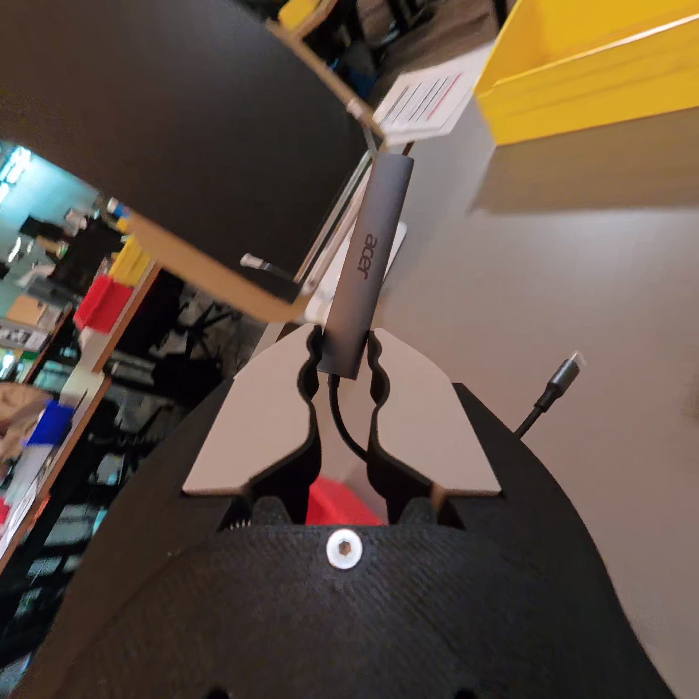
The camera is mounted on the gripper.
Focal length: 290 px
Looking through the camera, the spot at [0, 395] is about 1680 mm away.
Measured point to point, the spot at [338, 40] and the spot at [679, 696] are 3400 mm apart.
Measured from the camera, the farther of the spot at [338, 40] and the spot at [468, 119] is the spot at [338, 40].
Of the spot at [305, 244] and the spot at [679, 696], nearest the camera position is the spot at [679, 696].
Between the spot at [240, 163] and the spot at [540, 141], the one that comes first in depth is the spot at [240, 163].
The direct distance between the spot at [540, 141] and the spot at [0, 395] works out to 2664 mm.
